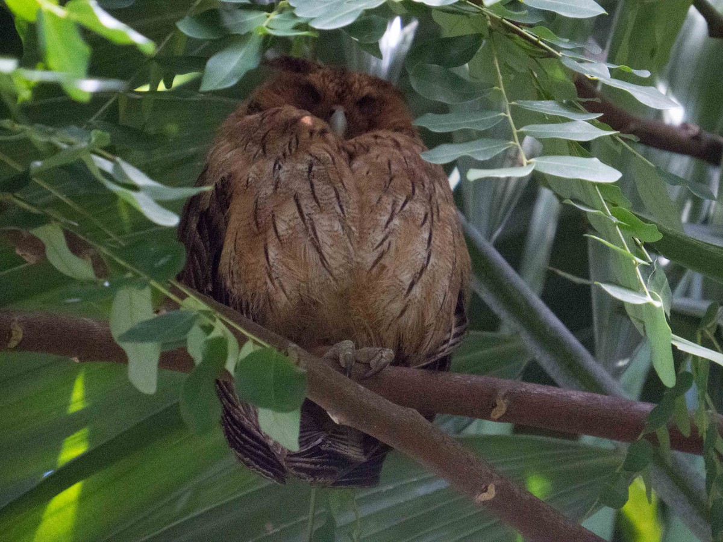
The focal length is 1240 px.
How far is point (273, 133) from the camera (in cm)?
110.1
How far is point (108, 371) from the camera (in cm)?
120.1
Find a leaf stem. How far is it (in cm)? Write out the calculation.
Position in the image: (506, 102)
Opposite edges: (487, 18), (523, 164)
Apparent size = sqrt((523 - 487)**2 + (164 - 18)**2) = 150 px
Actual size ~ 10.0 cm
Depth = focal length * actual size / apparent size = 1240 * 10.0 / 150 = 82.7 cm
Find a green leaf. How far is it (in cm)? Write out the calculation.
Position in the image: (136, 353)
Opposite edges: (126, 286), (147, 392)
Apparent size = sqrt((147 - 126)**2 + (392 - 286)**2) = 108 px
Actual size ~ 6.7 cm
Depth = focal length * actual size / apparent size = 1240 * 6.7 / 108 = 76.9 cm
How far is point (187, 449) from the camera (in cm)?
122.2
